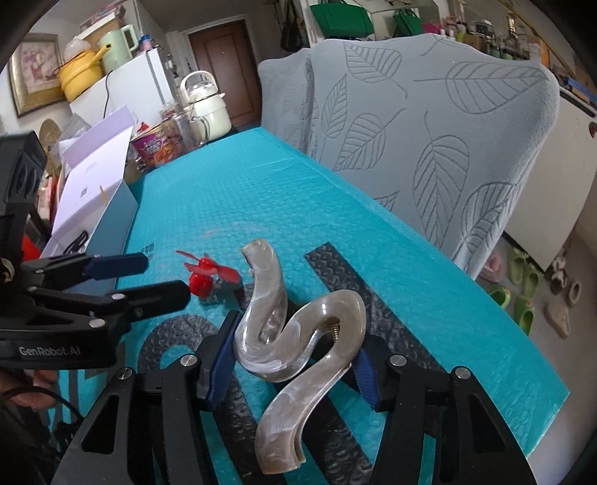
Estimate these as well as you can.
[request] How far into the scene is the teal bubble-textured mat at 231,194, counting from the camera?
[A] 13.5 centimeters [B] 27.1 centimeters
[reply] B
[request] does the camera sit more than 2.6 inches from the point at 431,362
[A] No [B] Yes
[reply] B
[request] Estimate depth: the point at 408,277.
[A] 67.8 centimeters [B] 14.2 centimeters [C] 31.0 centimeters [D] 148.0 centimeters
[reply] B
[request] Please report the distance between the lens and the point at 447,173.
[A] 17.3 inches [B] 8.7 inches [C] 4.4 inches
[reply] B
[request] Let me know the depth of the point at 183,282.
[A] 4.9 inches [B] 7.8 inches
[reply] A
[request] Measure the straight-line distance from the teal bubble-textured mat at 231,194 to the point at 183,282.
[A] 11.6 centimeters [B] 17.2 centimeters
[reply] B
